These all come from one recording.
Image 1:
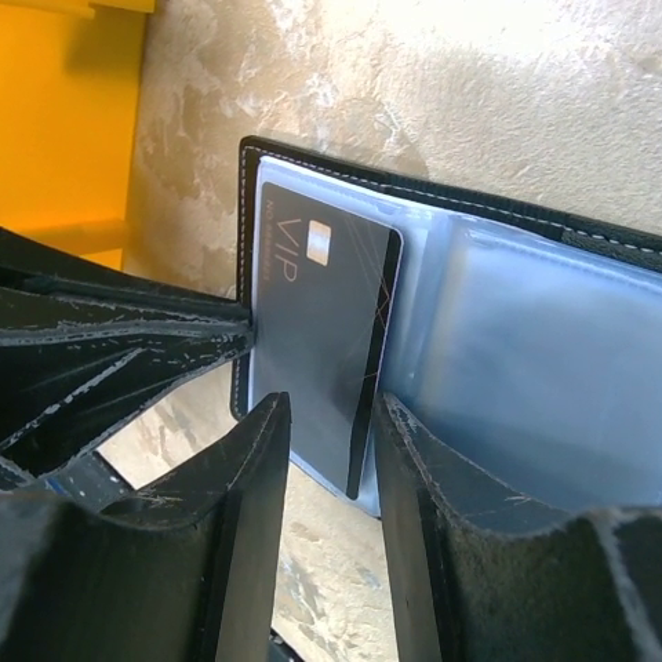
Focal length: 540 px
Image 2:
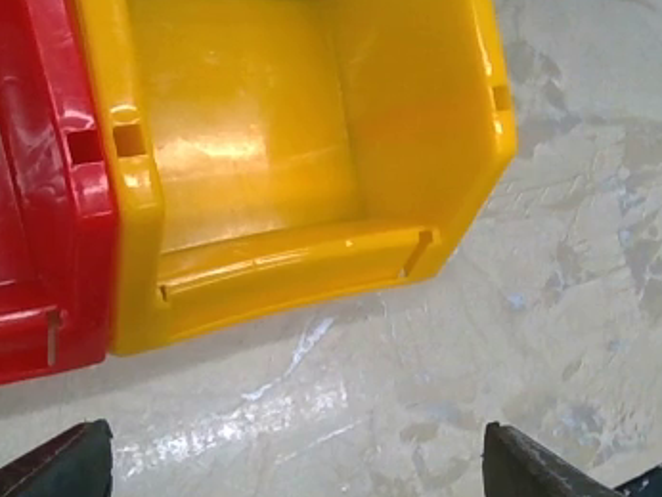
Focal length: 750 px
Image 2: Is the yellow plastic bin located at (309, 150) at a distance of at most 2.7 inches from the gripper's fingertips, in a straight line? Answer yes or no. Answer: No
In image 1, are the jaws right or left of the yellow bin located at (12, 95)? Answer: Right
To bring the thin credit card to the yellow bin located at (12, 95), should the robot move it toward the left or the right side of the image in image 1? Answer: Left
